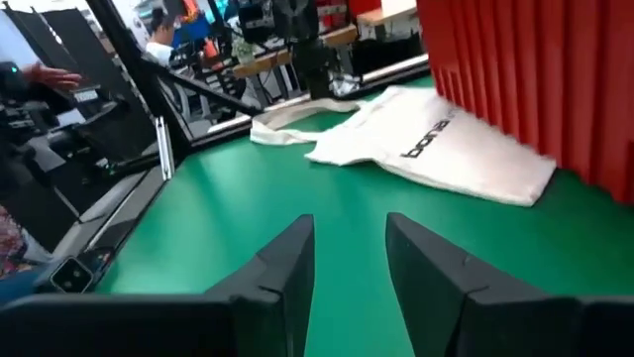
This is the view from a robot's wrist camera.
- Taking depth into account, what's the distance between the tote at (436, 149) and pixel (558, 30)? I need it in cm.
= 20.3
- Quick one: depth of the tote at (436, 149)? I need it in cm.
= 44.5
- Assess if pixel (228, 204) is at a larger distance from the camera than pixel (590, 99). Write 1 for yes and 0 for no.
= 1
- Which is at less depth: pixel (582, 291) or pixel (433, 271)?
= pixel (433, 271)
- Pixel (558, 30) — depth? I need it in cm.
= 26.2
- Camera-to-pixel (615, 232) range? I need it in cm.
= 26.0
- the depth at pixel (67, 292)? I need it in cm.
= 39.5
